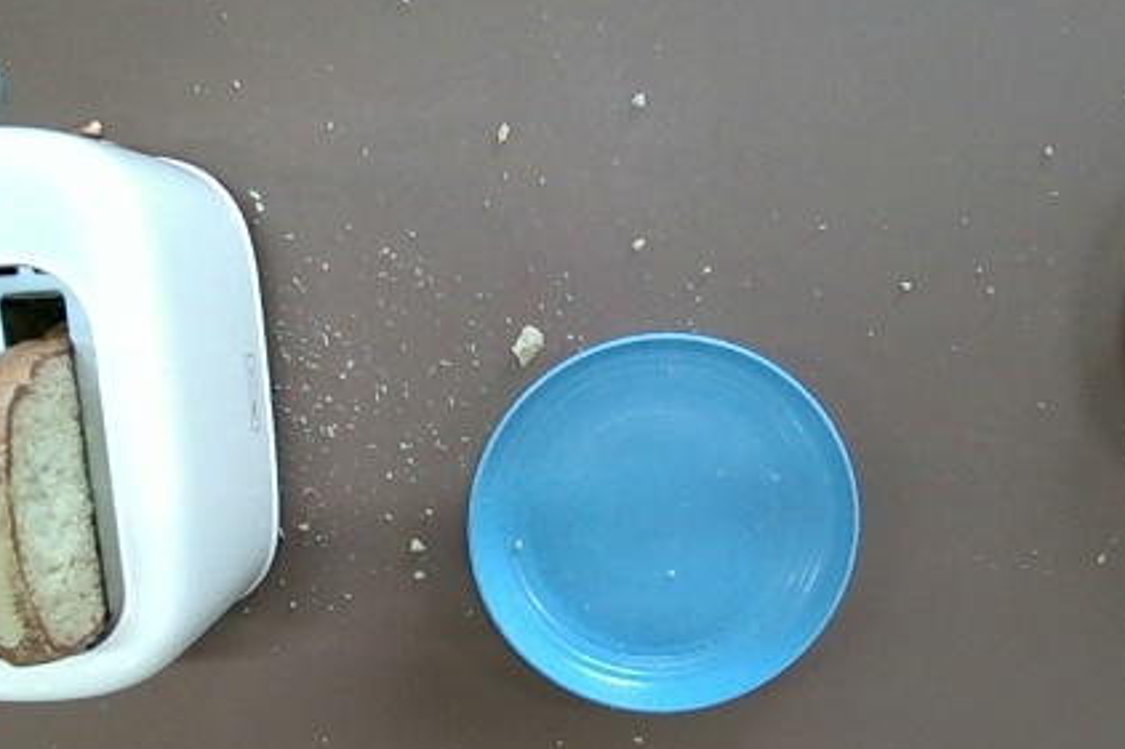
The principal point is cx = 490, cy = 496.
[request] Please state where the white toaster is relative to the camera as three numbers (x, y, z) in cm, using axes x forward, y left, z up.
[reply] 40.5, 12.2, 4.6
